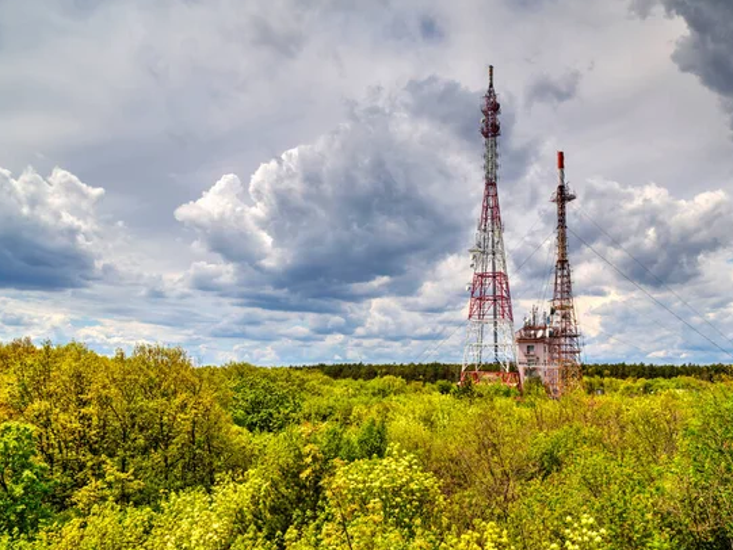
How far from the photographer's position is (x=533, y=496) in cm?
2986

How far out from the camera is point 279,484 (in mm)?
27770

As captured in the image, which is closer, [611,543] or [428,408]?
[611,543]

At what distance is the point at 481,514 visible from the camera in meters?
30.0

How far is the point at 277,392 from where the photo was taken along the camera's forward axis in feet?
229

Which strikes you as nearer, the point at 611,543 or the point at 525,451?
the point at 611,543

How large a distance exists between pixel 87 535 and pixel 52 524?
31.7 ft

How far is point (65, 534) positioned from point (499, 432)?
28856 millimetres

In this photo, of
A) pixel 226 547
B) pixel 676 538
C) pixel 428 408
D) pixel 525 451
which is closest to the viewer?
pixel 676 538

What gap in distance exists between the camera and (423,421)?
59.3 meters

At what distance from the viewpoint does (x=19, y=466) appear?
32838 mm

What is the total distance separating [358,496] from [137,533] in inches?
481

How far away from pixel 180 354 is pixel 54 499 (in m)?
15.1

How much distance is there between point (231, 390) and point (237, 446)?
27.3m

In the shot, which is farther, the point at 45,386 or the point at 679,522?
the point at 45,386

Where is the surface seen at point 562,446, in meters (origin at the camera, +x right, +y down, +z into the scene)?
(15.53, 13.60, 41.73)

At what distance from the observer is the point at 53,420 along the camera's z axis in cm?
3927

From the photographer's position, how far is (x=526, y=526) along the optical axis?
85.0 ft

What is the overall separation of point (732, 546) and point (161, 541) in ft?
87.4

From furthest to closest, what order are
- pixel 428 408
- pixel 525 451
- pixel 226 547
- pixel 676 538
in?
pixel 428 408 → pixel 525 451 → pixel 226 547 → pixel 676 538

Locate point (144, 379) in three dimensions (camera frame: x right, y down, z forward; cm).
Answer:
(-1865, 885, 4363)

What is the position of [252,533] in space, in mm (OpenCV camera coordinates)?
(-5615, 12746, 25759)

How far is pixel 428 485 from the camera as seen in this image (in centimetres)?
2891
